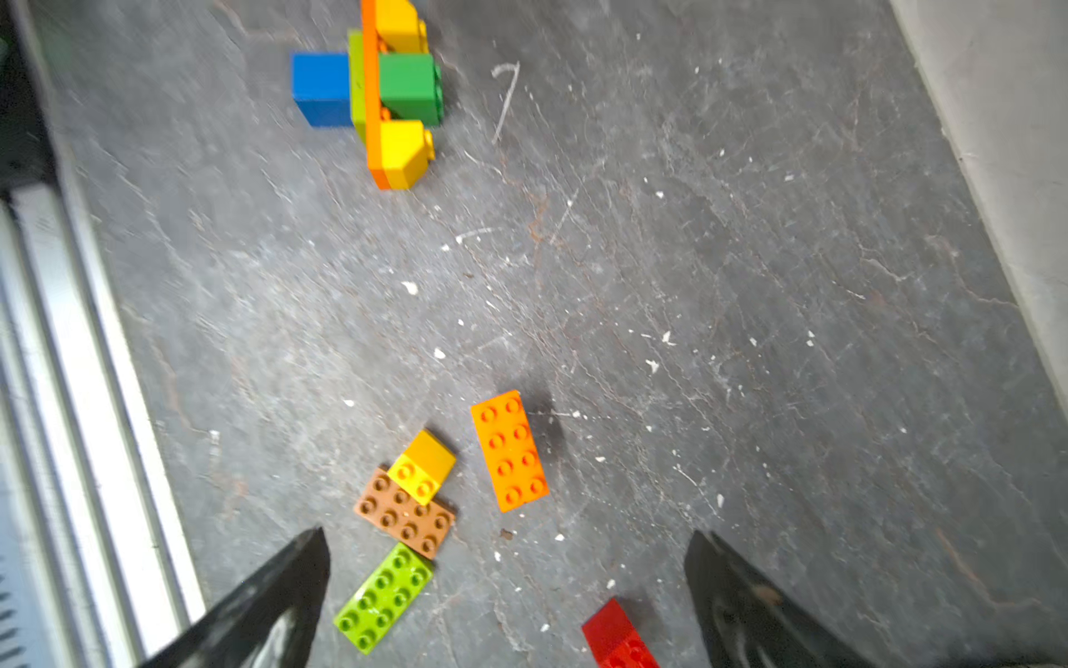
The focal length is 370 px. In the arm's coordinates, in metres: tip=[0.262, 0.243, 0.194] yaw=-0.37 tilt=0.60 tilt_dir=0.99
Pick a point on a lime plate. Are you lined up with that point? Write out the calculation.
Lime plate: at (385, 595)
Where the gripper would land, going straight down: (483, 450)
Gap right in the image ~ -0.062 m
Gap up in the image ~ -0.096 m
Image right, in the arm's axes = (cos(yaw), sin(yaw)) = (cos(-0.37), sin(-0.37)) = (0.932, -0.362)
Image up, in the arm's axes = (-sin(yaw), cos(yaw)) = (0.362, 0.932)
Move = gap right * image right + gap up * image up = -0.062 * (0.932, -0.362) + (-0.096) * (0.362, 0.932) = (-0.093, -0.067) m
Target = tip + move = (0.262, 0.243) + (-0.093, -0.067) = (0.169, 0.176) m
Distance to move = sqrt((-0.093)**2 + (-0.067)**2) = 0.115 m
Lined up (within 0.02 m)? 0.115 >= 0.02, so no
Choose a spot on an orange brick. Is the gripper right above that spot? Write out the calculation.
Orange brick: at (509, 451)
Where the gripper would land, going straight down: (483, 450)
Gap right in the image ~ 0.016 m
Gap up in the image ~ 0.000 m
Image right, in the arm's axes = (cos(yaw), sin(yaw)) = (cos(-0.37), sin(-0.37)) = (0.932, -0.362)
Image up, in the arm's axes = (-sin(yaw), cos(yaw)) = (0.362, 0.932)
Move = gap right * image right + gap up * image up = 0.016 * (0.932, -0.362) + 0.000 * (0.362, 0.932) = (0.015, -0.006) m
Target = tip + move = (0.262, 0.243) + (0.015, -0.006) = (0.277, 0.237) m
Distance to move = sqrt(0.015**2 + (-0.006)**2) = 0.016 m
Lined up (within 0.02 m)? 0.016 < 0.02, so yes
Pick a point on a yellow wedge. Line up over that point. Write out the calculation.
Yellow wedge: at (421, 465)
Where the gripper would land, going straight down: (483, 450)
Gap right in the image ~ -0.039 m
Gap up in the image ~ -0.012 m
Image right, in the arm's axes = (cos(yaw), sin(yaw)) = (cos(-0.37), sin(-0.37)) = (0.932, -0.362)
Image up, in the arm's axes = (-sin(yaw), cos(yaw)) = (0.362, 0.932)
Move = gap right * image right + gap up * image up = -0.039 * (0.932, -0.362) + (-0.012) * (0.362, 0.932) = (-0.041, 0.003) m
Target = tip + move = (0.262, 0.243) + (-0.041, 0.003) = (0.221, 0.246) m
Distance to move = sqrt((-0.041)**2 + 0.003**2) = 0.041 m
Lined up already (within 0.02 m)? 0.041 >= 0.02, so no
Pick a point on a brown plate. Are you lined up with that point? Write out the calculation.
Brown plate: at (405, 515)
Where the gripper would land, going straight down: (483, 450)
Gap right in the image ~ -0.051 m
Gap up in the image ~ -0.046 m
Image right, in the arm's axes = (cos(yaw), sin(yaw)) = (cos(-0.37), sin(-0.37)) = (0.932, -0.362)
Image up, in the arm's axes = (-sin(yaw), cos(yaw)) = (0.362, 0.932)
Move = gap right * image right + gap up * image up = -0.051 * (0.932, -0.362) + (-0.046) * (0.362, 0.932) = (-0.064, -0.024) m
Target = tip + move = (0.262, 0.243) + (-0.064, -0.024) = (0.198, 0.219) m
Distance to move = sqrt((-0.064)**2 + (-0.024)**2) = 0.068 m
Lined up (within 0.02 m)? 0.068 >= 0.02, so no
